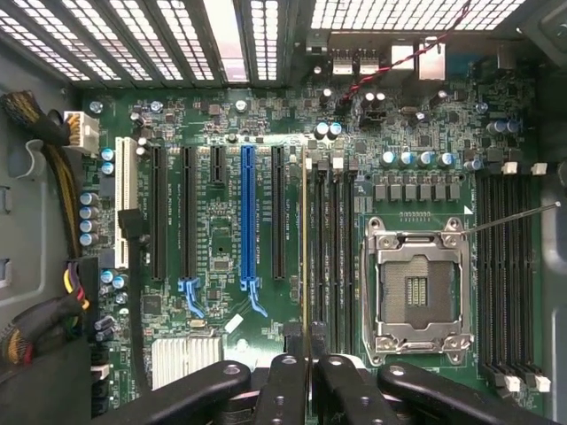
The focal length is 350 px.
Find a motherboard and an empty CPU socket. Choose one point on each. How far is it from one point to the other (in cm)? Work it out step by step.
Motherboard: pixel (222, 231), depth ≈ 24.0 cm
Empty CPU socket: pixel (417, 282), depth ≈ 24.0 cm
Gap in the image plane ≈ 13.9 cm
Depth gap = 24.0 - 24.0 = 0.0 cm
Total distance = √(gap in the image plane² + depth gap²) = √(13.9² + 0.0²) = 13.9 cm
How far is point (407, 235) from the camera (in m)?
0.239
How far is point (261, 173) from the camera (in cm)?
24.1
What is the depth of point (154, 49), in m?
0.188
